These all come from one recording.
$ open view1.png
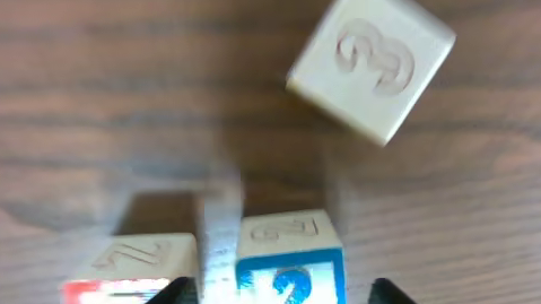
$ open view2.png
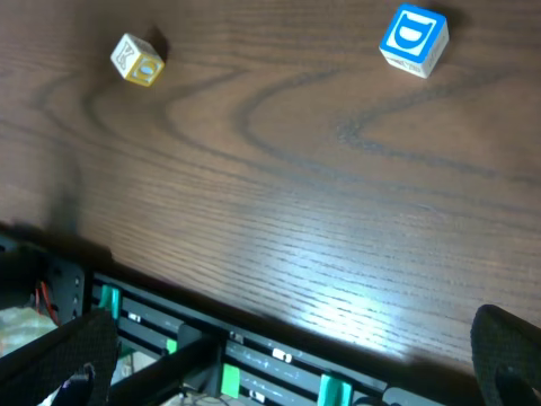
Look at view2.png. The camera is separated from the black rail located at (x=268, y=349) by 28.4 centimeters.
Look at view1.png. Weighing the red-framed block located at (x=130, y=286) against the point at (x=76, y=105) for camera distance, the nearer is the red-framed block located at (x=130, y=286).
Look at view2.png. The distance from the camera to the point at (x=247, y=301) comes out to 31.0 centimeters.
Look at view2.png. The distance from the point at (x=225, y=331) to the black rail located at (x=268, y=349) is 4.1 centimeters.
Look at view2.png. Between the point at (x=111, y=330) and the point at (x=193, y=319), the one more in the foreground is the point at (x=111, y=330).
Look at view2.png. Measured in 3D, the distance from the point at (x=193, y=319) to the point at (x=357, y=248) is 15.7 centimeters.
